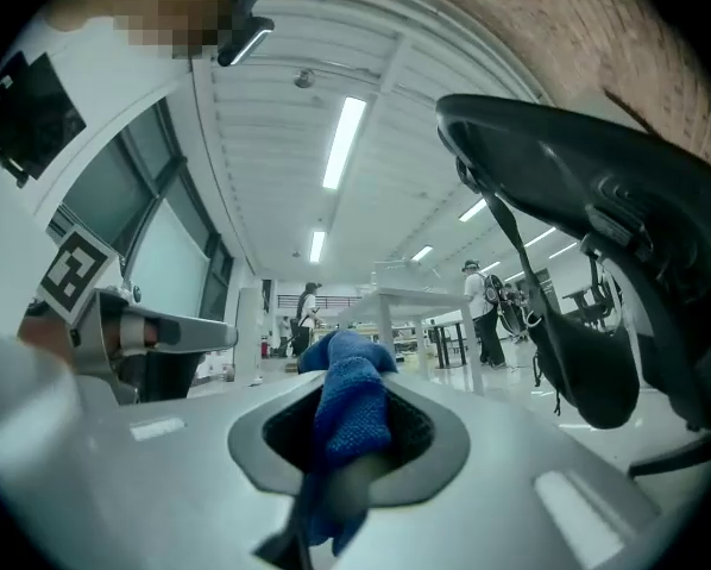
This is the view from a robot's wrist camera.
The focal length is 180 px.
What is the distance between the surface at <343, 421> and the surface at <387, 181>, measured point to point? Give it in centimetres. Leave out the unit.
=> 308
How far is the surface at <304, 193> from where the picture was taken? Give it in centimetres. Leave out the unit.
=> 267
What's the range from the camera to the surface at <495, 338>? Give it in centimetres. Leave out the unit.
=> 190
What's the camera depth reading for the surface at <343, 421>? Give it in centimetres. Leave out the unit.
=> 7
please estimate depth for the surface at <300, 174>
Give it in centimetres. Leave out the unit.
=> 233
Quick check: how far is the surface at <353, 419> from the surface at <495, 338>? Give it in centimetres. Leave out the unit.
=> 262
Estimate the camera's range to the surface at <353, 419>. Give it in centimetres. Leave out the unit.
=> 7
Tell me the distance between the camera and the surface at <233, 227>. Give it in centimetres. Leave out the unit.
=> 290
